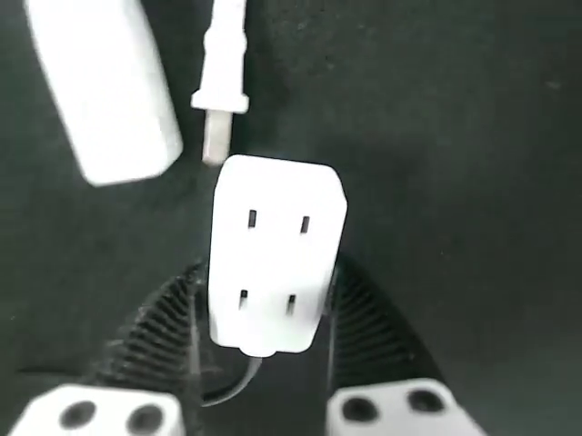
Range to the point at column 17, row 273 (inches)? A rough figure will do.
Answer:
6
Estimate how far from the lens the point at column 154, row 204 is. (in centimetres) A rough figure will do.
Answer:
15
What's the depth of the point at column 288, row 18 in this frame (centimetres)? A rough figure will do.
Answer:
13
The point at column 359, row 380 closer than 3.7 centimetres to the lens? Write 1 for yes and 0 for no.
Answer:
0
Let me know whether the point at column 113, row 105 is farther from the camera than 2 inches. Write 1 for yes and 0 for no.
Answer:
1
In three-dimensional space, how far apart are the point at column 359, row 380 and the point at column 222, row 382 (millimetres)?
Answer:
121
